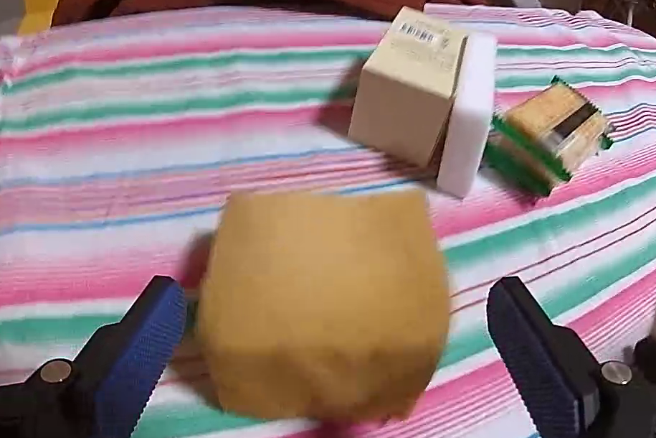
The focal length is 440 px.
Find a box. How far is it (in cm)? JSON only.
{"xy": [407, 85], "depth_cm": 22.6}
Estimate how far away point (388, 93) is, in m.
0.233
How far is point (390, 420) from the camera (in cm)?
14.4
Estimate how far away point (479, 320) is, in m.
0.183
